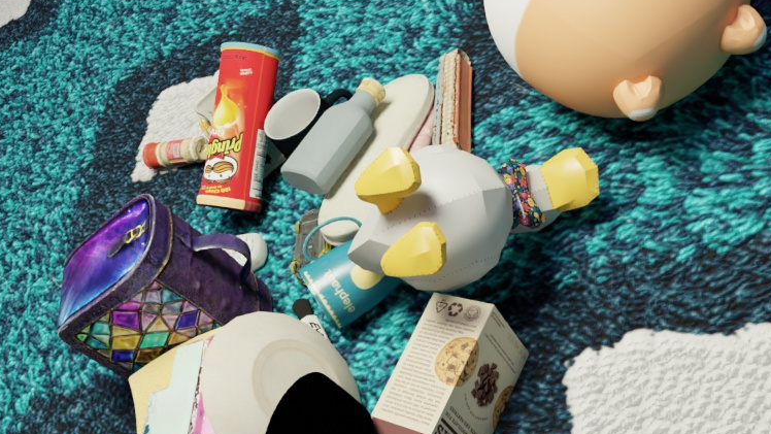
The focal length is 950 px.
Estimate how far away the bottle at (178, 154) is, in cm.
142.4
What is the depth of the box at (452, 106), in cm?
116.8
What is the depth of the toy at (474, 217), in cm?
94.5
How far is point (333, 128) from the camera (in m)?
1.137
